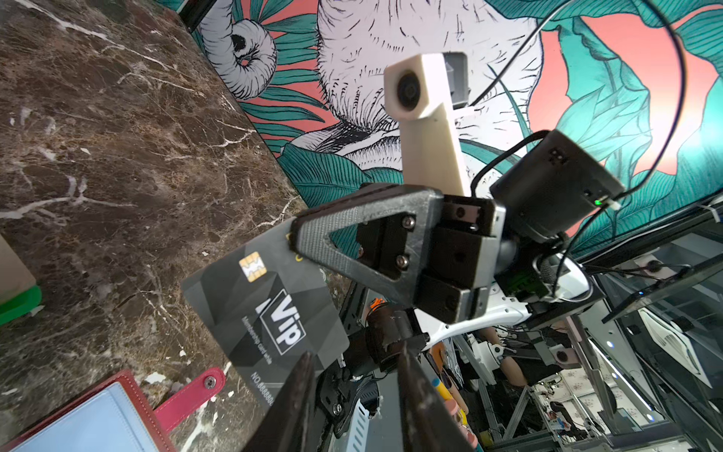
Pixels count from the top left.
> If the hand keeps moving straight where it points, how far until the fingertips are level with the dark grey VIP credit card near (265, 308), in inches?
1.1
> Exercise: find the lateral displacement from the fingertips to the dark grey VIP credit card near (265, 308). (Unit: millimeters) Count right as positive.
-40
